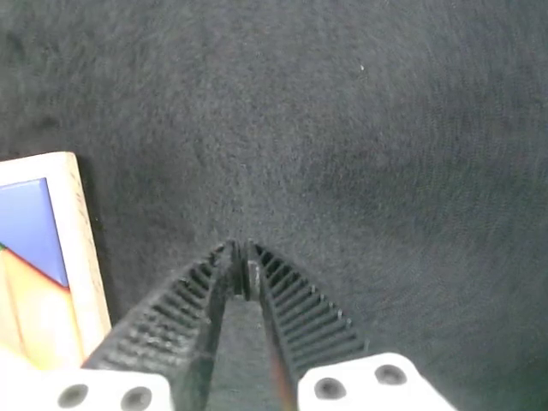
Q: Checking: how far is the spot at column 157, row 273 from the tray at column 81, row 248? Round it. Reply in plain English.
A: They're about 3 cm apart.
Q: How far from the camera would you say the tray at column 81, row 248 is? Round it. Reply in plain English.
A: Depth: 17 cm.
Q: Range to the spot at column 56, row 33? Round it. Reply in plain English.
A: Around 17 cm.
Q: Distance of the spot at column 358, row 220 from the lens? Round it. Reply in plain English.
A: 17 cm from the camera.
Q: I want to know how far the spot at column 506, row 202 is from the camera. Round it. Reply in plain English.
A: Looks like 16 cm.
Q: camera to the spot at column 204, row 27 distance pls
Round it. Reply in plain English.
A: 17 cm, roughly.
